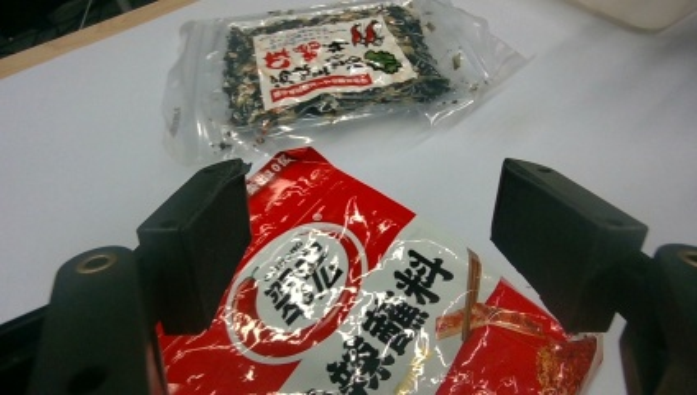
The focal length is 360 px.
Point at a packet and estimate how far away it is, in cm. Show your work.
Location: (281, 73)
Edge pixels: (165, 96), (512, 52)
Span in the image = sqrt((512 - 165)^2 + (96 - 52)^2) = 350 px
True span: about 27.3 cm
Distance = focal length * true span / span in the image = 360 * 27.3 / 350 = 28.1 cm
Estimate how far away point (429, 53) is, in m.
0.29
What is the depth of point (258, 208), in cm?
22.2
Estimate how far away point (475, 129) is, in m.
0.26
